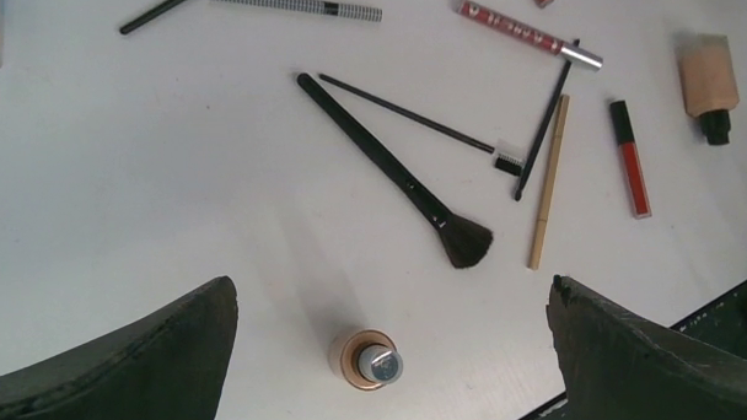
<question>When the thin brush located at (508, 163) is dragged toward the photo's centre, which side of it leads, right or left?
(A) left
(B) right</question>
<answer>A</answer>
<question>If pixel rows were numbered from the bottom of the photo upward, which of the black brush located at (465, 237) or the thin brush located at (508, 163) would sit on a lower-numbered row?
(A) the black brush
(B) the thin brush</question>
<answer>A</answer>
